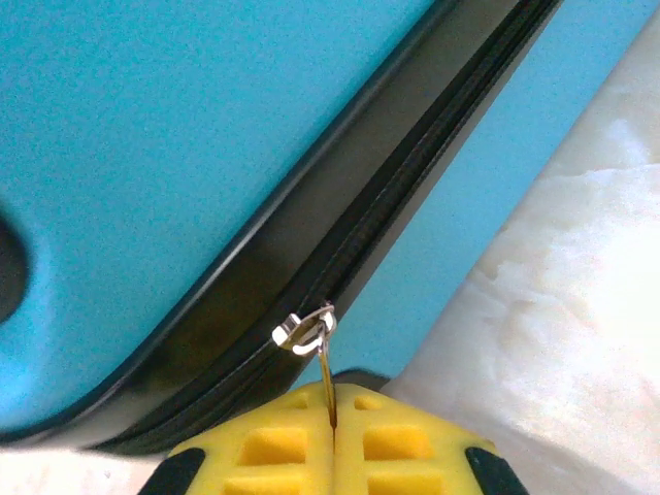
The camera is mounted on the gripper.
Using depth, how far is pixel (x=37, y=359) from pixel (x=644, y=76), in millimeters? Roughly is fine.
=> 228
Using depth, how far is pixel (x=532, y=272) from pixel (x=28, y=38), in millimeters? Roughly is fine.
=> 166
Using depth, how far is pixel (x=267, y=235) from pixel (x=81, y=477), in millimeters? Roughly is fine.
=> 261
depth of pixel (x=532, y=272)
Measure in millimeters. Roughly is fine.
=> 161
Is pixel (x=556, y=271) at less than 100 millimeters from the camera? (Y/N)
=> N
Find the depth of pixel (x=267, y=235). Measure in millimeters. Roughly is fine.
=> 69
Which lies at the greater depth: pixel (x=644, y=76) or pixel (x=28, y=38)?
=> pixel (x=644, y=76)
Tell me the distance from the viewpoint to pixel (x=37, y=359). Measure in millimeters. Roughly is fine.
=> 56
